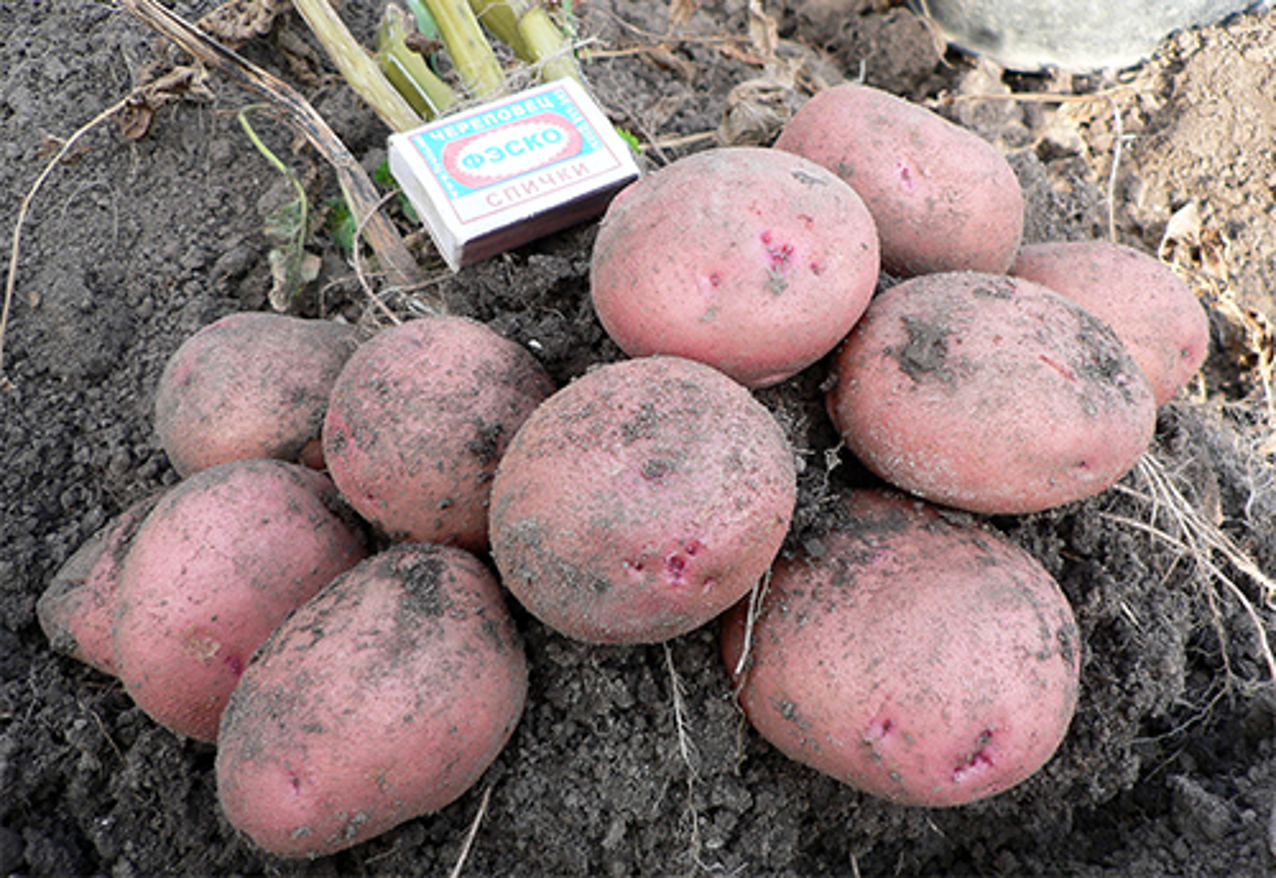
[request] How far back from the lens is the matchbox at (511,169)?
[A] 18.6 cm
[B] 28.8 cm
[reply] [B]
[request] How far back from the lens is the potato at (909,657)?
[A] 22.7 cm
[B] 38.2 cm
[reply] [A]
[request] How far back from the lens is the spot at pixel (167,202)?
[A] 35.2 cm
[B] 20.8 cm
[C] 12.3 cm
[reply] [A]
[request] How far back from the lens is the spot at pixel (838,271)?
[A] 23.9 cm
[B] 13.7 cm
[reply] [A]
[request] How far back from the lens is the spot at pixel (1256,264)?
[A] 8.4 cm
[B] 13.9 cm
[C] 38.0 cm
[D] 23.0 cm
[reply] [C]
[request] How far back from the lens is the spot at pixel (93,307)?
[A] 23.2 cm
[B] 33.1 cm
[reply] [B]
